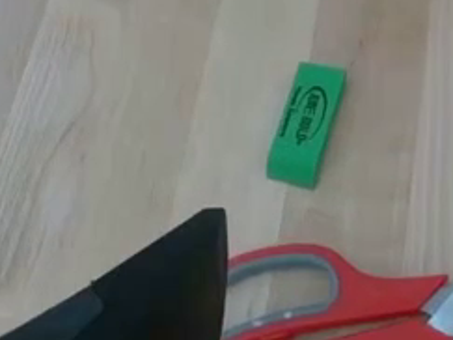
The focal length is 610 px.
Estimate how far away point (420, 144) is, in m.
0.228
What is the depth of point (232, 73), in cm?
25.9
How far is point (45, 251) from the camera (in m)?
0.250
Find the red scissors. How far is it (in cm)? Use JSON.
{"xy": [411, 324], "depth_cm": 19.6}
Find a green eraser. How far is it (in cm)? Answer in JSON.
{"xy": [308, 126], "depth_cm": 23.5}
